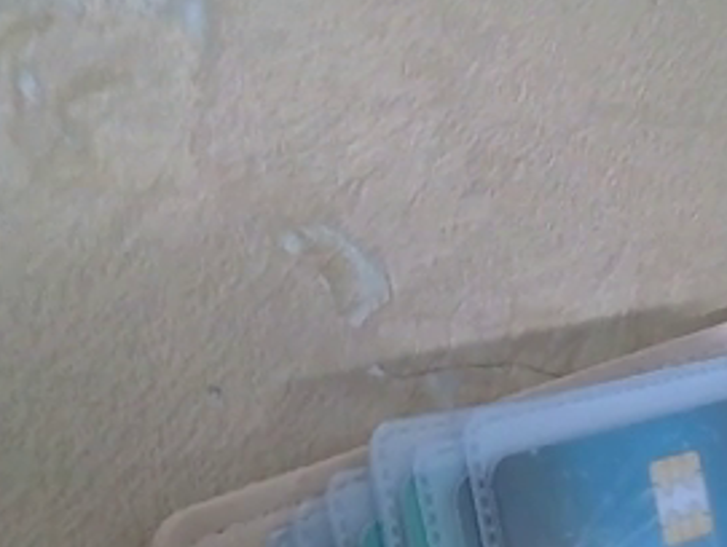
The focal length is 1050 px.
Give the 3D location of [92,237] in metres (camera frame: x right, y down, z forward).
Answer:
(-0.030, -0.004, 0.119)

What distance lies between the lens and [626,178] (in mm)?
154

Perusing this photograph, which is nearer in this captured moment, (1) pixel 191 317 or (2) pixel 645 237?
(1) pixel 191 317

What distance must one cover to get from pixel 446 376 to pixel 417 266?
0.015m

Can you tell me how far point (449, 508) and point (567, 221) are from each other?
0.165 ft

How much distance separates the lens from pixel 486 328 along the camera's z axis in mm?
138

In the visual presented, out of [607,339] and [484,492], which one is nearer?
[484,492]

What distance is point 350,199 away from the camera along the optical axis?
5.25 inches

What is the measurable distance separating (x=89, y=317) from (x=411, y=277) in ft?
0.133

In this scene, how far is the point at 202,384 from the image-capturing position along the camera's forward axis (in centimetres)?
12.0

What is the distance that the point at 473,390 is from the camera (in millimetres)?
135

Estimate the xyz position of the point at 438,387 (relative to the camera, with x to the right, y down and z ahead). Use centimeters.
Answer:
(1.0, 1.5, 13.3)

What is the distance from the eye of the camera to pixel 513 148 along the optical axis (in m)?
0.146

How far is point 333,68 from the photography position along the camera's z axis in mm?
137

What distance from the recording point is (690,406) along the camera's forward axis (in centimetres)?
13.1

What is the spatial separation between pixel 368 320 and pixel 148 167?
31mm

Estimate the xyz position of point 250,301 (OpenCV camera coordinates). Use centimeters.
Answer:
(-1.3, 0.4, 12.5)

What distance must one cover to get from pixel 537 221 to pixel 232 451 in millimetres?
54

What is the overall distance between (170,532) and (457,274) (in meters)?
0.050

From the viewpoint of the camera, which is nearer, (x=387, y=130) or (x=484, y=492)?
(x=484, y=492)

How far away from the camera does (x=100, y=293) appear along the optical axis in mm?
118
